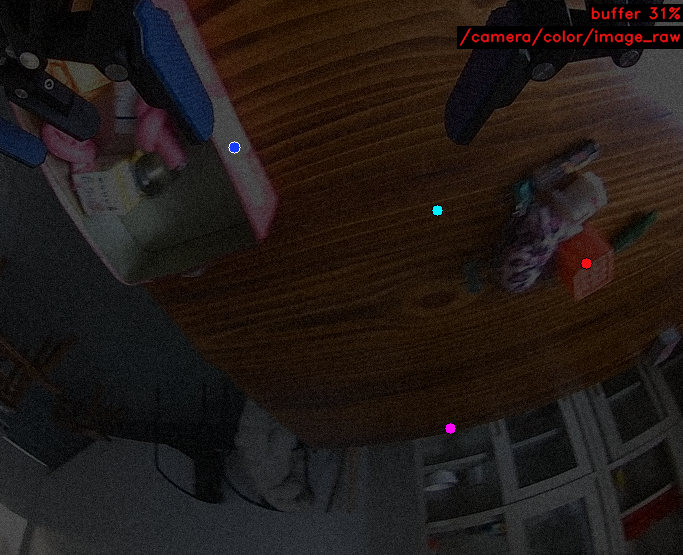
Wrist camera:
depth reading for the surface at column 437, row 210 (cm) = 29.6
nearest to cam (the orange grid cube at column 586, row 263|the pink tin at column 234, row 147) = pink tin
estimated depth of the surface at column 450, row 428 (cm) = 64.9
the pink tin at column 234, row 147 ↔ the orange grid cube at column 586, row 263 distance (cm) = 34.2
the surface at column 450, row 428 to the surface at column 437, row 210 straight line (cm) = 54.5
